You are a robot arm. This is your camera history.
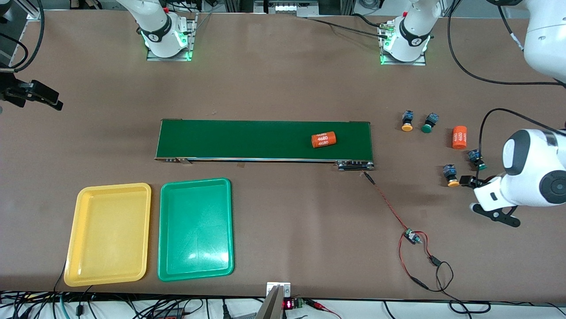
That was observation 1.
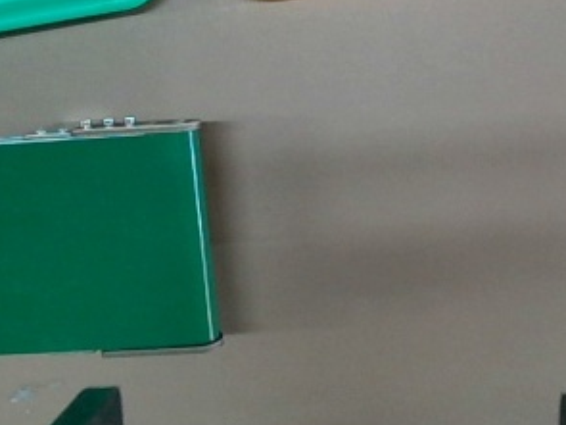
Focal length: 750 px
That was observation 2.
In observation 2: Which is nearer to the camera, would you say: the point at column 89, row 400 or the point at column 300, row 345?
point at column 89, row 400
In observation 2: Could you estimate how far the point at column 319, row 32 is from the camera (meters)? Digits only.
0.531
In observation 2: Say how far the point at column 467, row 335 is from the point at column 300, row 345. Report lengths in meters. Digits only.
0.131
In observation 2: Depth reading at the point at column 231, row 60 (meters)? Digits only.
0.547
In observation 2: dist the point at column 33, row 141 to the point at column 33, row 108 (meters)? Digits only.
0.074
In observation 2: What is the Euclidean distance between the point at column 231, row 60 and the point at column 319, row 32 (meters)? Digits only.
0.068
